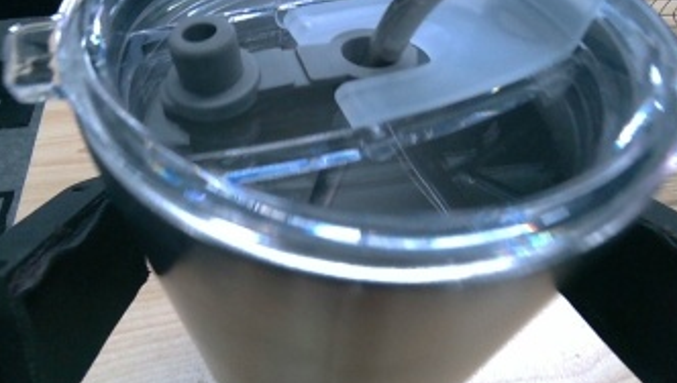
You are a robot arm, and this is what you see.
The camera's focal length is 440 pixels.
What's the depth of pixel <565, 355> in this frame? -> approximately 202mm
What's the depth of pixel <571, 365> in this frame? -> approximately 199mm
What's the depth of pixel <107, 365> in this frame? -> approximately 186mm
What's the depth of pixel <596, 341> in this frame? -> approximately 207mm
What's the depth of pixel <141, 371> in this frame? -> approximately 185mm
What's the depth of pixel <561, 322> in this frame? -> approximately 211mm
